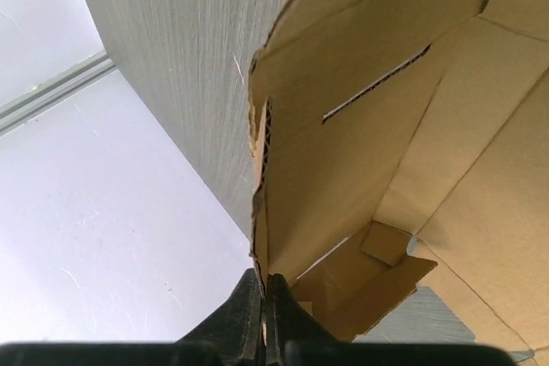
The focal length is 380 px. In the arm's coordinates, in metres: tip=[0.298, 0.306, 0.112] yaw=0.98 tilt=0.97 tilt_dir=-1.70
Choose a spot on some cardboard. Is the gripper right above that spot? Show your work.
Cardboard: at (422, 119)
Where the gripper would land: (315, 242)
Gap right in the picture ~ -0.009 m (as if seen from straight overhead; perspective puts the point's pixel right of the landing spot)
Gap up in the picture ~ 0.025 m
Picture right, in the arm's axes = (cos(yaw), sin(yaw)) = (cos(0.98), sin(0.98)) = (0.557, 0.830)
Picture up, in the arm's axes = (-sin(yaw), cos(yaw)) = (-0.830, 0.557)
Move = gap right * picture right + gap up * picture up = -0.009 * (0.557, 0.830) + 0.025 * (-0.830, 0.557) = (-0.026, 0.006) m
New position = tip + move = (0.298, 0.306) + (-0.026, 0.006) = (0.272, 0.312) m
Distance to move = sqrt((-0.026)**2 + 0.006**2) = 0.027 m
Lined up (within 0.02 m)? 0.027 >= 0.02, so no
